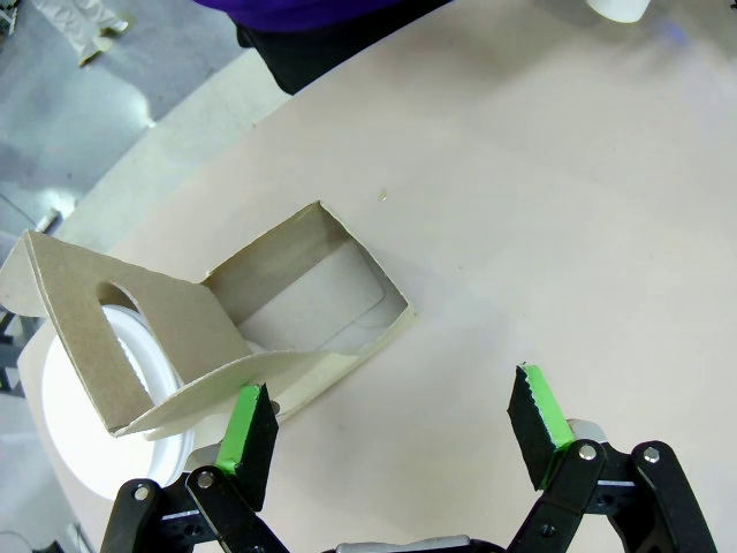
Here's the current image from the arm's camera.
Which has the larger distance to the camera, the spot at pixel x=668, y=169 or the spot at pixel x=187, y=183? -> The spot at pixel x=187, y=183.
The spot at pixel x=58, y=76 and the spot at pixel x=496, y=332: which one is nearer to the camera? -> The spot at pixel x=496, y=332.
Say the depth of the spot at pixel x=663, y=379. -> 26.1 centimeters.
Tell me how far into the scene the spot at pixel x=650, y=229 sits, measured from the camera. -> 28.4 centimeters.
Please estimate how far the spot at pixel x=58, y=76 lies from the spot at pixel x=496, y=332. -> 239.4 centimeters.
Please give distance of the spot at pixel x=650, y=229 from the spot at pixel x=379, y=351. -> 24.1 centimeters.
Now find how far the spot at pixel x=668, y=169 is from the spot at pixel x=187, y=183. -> 44.4 centimeters.
